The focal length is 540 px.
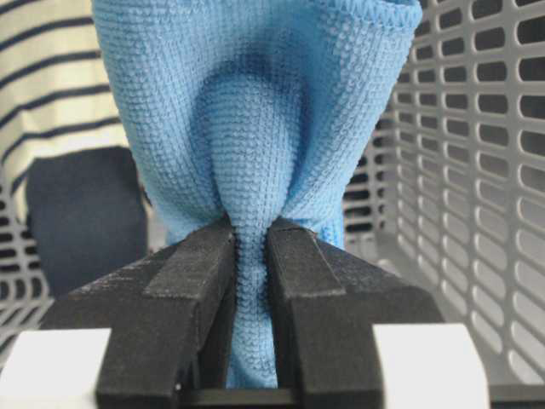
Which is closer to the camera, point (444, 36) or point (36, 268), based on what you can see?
point (444, 36)

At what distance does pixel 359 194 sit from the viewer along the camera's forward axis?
49.3cm

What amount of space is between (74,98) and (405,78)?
0.246 m

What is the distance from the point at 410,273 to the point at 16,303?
34.2 cm

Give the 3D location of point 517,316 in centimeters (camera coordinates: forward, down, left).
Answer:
(29.4, 6.3, -13.9)

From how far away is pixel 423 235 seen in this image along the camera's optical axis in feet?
1.349

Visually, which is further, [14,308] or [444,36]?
[14,308]

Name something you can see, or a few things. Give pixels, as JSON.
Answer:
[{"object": "blue cloth", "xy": [256, 112]}]

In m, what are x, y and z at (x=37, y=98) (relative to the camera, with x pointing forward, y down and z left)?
(0.365, -0.069, 0.153)

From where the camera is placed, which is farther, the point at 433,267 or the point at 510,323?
the point at 433,267

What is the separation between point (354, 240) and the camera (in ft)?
1.658

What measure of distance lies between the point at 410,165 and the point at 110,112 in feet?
0.770

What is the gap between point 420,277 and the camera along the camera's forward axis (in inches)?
16.92

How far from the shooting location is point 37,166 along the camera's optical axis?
1.240 feet

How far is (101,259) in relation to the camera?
397 millimetres

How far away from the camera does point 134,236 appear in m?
0.399

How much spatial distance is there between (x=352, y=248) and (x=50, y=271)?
262mm

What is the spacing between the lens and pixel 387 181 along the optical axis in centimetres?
47.6
